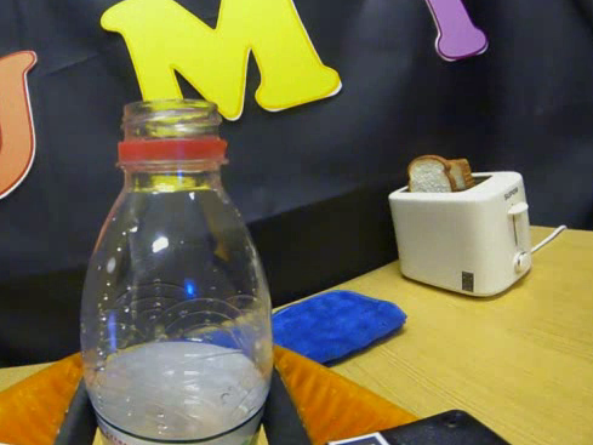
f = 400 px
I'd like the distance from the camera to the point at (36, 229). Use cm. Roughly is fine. 49
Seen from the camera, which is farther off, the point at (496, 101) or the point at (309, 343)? point at (496, 101)
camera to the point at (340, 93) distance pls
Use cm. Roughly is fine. 59
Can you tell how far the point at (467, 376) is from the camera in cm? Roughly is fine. 32
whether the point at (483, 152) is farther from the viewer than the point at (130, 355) yep
